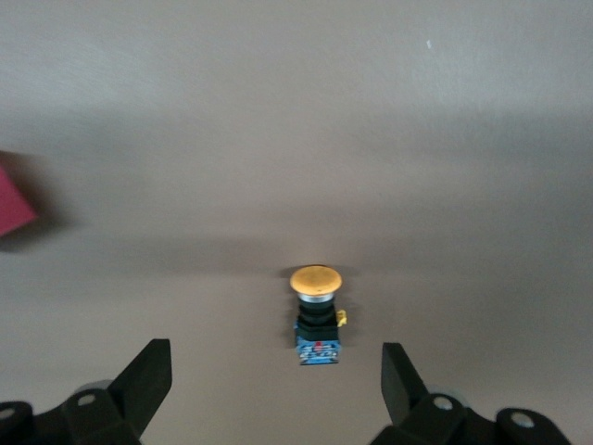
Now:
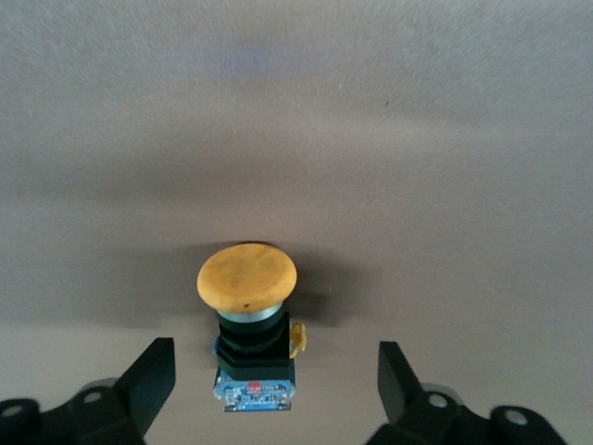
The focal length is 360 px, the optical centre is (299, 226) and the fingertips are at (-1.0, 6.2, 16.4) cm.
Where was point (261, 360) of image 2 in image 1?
[324, 327]
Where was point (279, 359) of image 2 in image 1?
[332, 326]
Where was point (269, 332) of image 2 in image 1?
[326, 310]
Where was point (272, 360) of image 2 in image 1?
[329, 327]
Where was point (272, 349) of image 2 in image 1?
[328, 321]
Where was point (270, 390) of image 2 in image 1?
[326, 348]
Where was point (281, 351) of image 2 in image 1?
[332, 323]
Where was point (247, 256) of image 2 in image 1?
[315, 270]
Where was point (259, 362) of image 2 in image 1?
[322, 328]
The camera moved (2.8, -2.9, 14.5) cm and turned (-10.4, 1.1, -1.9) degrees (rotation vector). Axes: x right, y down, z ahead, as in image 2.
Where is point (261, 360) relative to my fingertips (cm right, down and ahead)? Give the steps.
Match in image 1: (324, 327)
Lens distortion: small
Corrected for the turn = (324, 327) rotated by (10.4, -1.1, 1.9) degrees = (314, 260)
Parallax in y = 260 − 360 = -100 px
Pixels from centre = 260 − 226 = 34 px
Depth = (focal length × move down − pixels from centre × move ahead) ÷ parallax = (360 × (-2.9) − 34 × 14.5) ÷ (-100) = (-1044 − 493) ÷ (-100) = -1537 ÷ (-100) = 15.4 cm
Right of the camera = (x − centre x) × depth ÷ focal length = (261 − 299) × 15.4 ÷ 360 = -1.6 cm
Down from the camera = (y − centre y) × depth ÷ focal length = (360 − 226) × 15.4 ÷ 360 = 5.7 cm
From the fingertips = (right, down, depth) − fingertips = (-1.6, 5.7, 15.4) − (-1.0, 6.2, 16.4) = (-0.6, -0.5, -1.0) cm
Between the fingers? yes
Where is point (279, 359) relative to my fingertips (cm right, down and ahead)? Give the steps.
Match in image 1: (332, 326)
Lens distortion: small
Corrected for the turn = (332, 326) rotated by (10.4, -1.1, 1.9) degrees = (322, 259)
Parallax in y = 259 − 359 = -100 px
Pixels from centre = 259 − 226 = 33 px
Depth = (focal length × move down − pixels from centre × move ahead) ÷ parallax = (360 × (-2.9) − 33 × 14.5) ÷ (-100) = (-1044 − 478.5) ÷ (-100) = -1522.5 ÷ (-100) = 15.2 cm
Right of the camera = (x − centre x) × depth ÷ focal length = (279 − 299) × 15.2 ÷ 360 = -0.8 cm
Down from the camera = (y − centre y) × depth ÷ focal length = (359 − 226) × 15.2 ÷ 360 = 5.6 cm
From the fingertips = (right, down, depth) − fingertips = (-0.8, 5.6, 15.2) − (-1.0, 6.2, 16.4) = (0.2, -0.6, -1.2) cm
Between the fingers? yes
